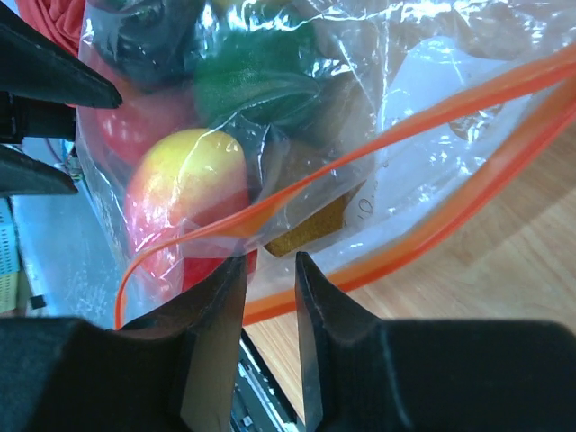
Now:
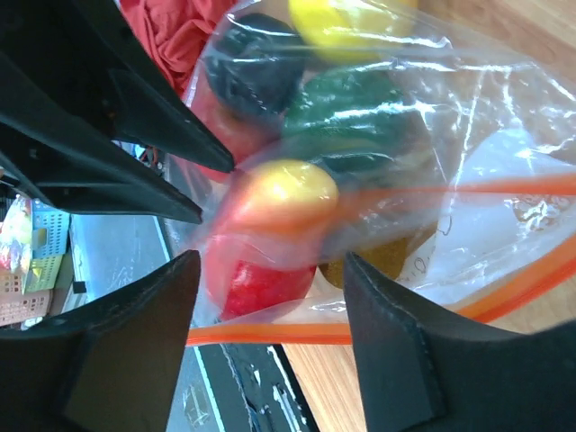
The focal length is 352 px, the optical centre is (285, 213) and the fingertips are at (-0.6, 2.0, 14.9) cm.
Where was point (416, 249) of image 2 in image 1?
[357, 191]
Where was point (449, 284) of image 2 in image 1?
[395, 216]
